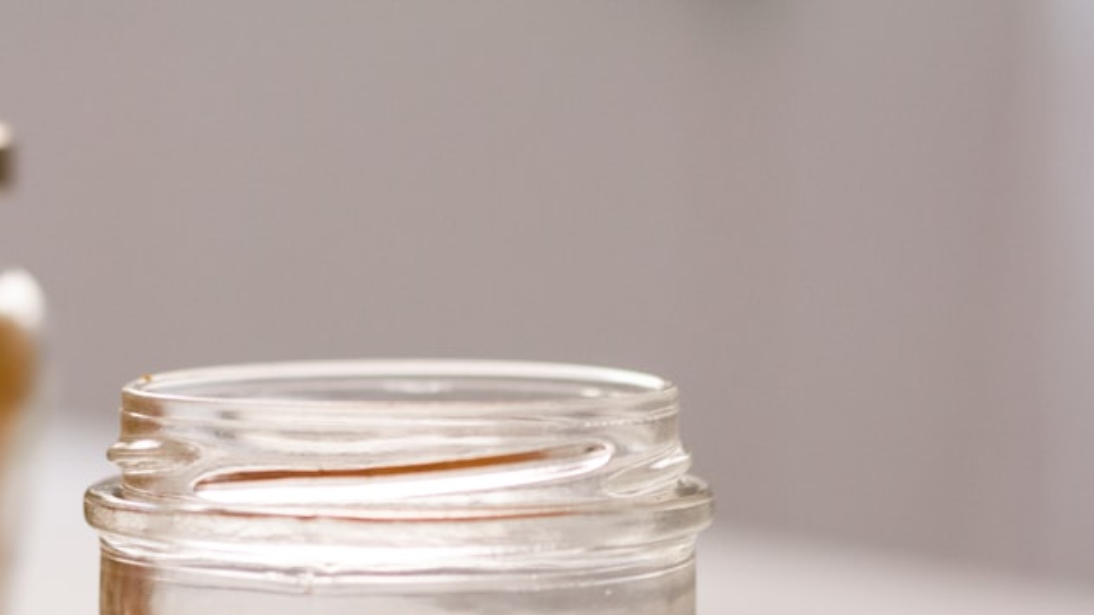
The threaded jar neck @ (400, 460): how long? Judging from the image, the threaded jar neck @ (400, 460) is about 6.5 centimeters long.
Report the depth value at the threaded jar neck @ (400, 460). The threaded jar neck @ (400, 460) lies at roughly 42.0 centimeters from the camera.
